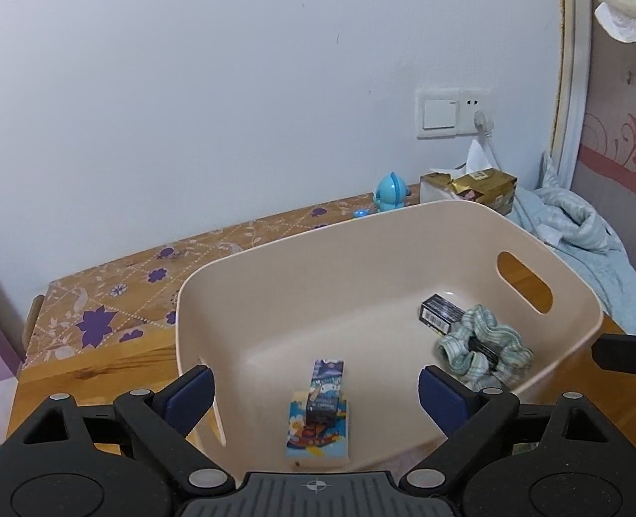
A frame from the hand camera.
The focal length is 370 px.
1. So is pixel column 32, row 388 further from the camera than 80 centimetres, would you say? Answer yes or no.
No.
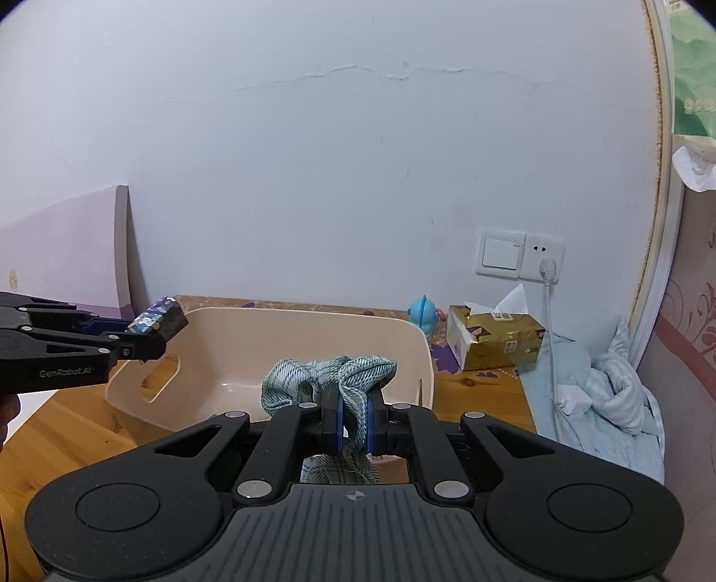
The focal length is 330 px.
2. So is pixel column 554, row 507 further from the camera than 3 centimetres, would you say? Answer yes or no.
Yes.
